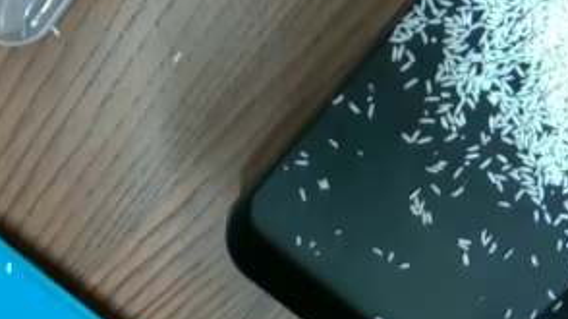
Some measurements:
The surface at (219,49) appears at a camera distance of 30 centimetres.
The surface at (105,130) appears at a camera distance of 30 centimetres.
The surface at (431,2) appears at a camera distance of 30 centimetres.
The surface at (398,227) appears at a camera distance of 31 centimetres.
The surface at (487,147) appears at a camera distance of 31 centimetres.
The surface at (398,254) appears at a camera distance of 32 centimetres.
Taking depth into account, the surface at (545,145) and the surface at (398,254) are 8 centimetres apart.
